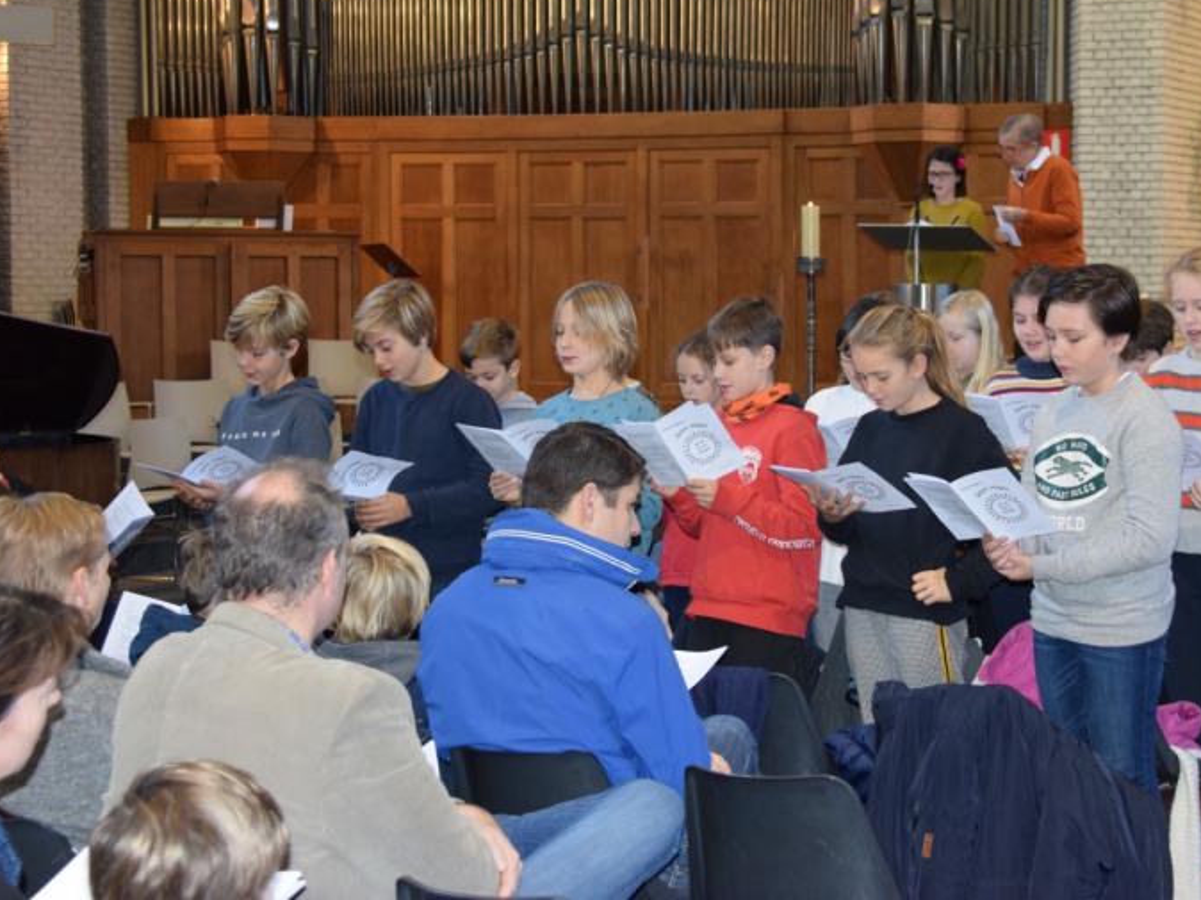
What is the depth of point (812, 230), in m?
9.297
